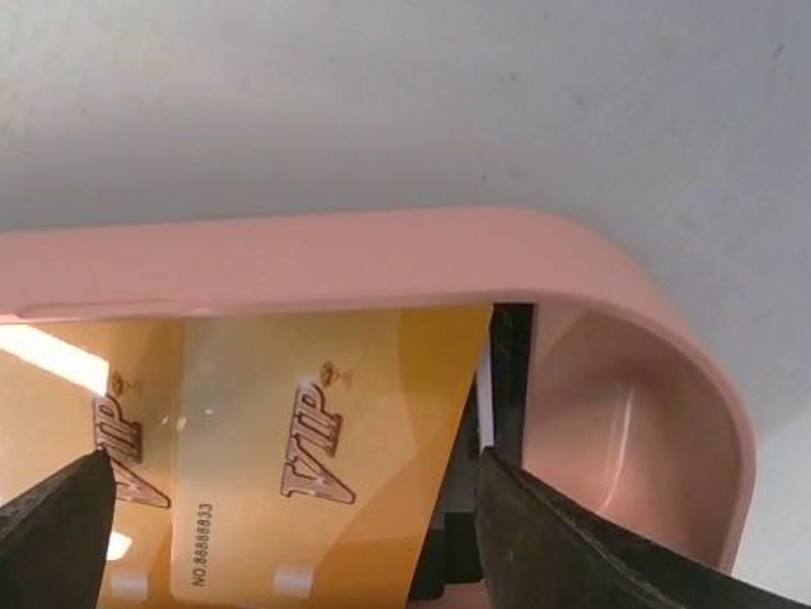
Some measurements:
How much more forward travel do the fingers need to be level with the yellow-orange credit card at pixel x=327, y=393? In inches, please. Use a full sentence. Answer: Looking down the gripper's axis, the fingertips are behind the yellow-orange credit card at pixel x=327, y=393 by 0.3 inches.
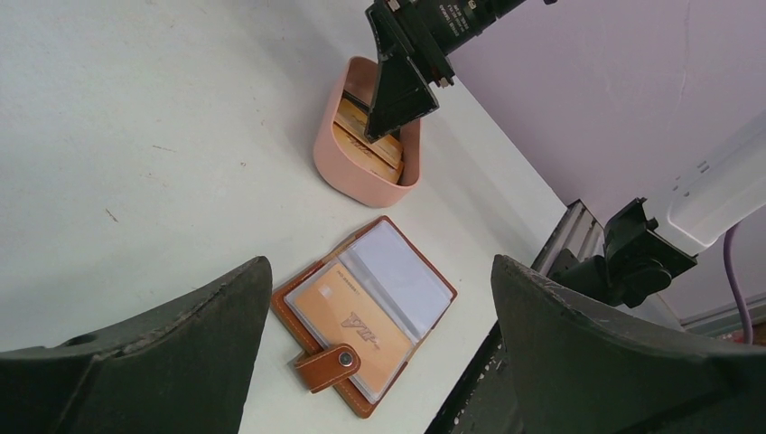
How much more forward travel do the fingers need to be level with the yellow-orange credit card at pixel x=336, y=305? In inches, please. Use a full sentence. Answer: Looking down the gripper's axis, the fingertips are behind the yellow-orange credit card at pixel x=336, y=305 by 1.9 inches.
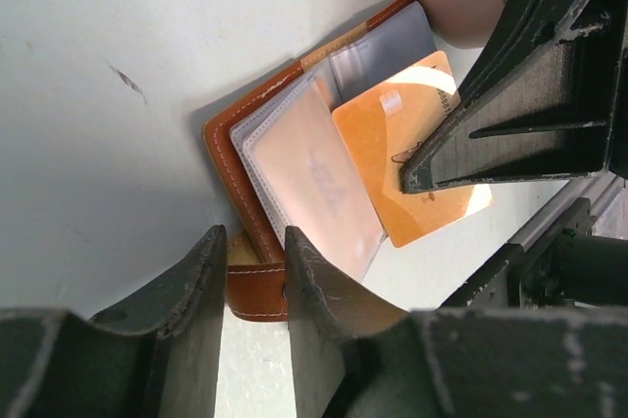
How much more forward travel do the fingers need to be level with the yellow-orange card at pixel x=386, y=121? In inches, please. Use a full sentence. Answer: Looking down the gripper's axis, the fingertips are behind the yellow-orange card at pixel x=386, y=121 by 2.1 inches.
